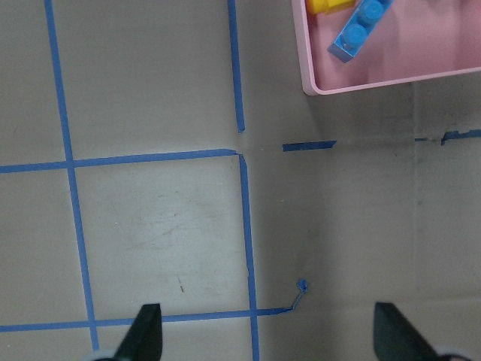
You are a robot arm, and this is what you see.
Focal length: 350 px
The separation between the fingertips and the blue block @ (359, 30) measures 14.0 inches.
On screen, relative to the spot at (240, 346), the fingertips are higher.
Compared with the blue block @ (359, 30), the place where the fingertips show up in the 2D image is lower.
